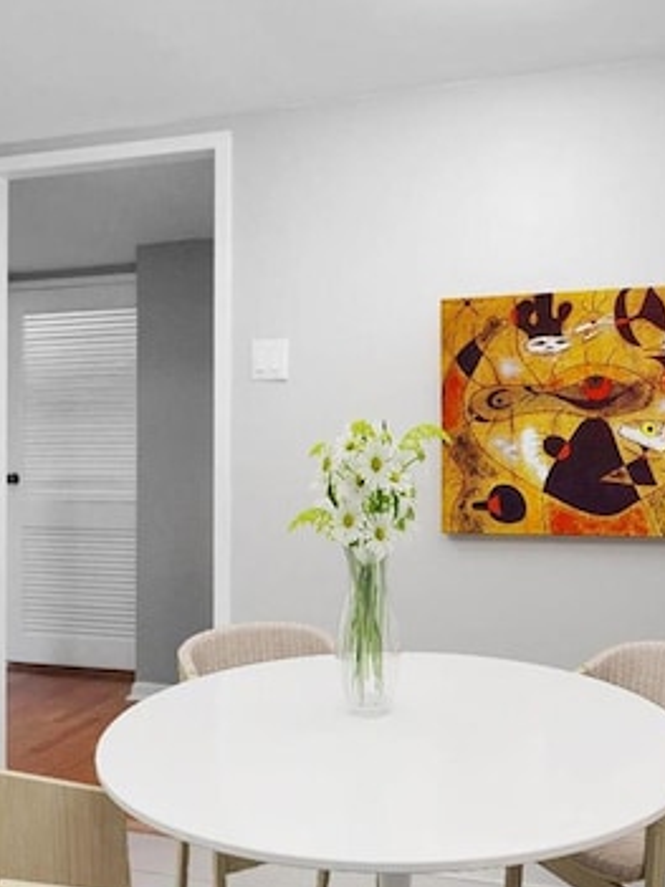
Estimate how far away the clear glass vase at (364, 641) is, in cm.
157.2
